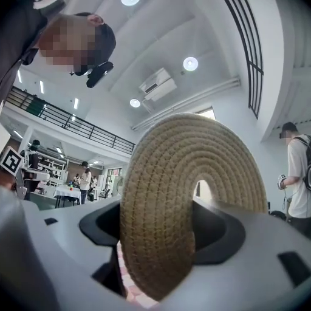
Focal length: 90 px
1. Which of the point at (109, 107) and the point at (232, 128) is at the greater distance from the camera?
The point at (109, 107)
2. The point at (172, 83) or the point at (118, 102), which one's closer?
The point at (172, 83)
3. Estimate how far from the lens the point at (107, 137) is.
4.66 m
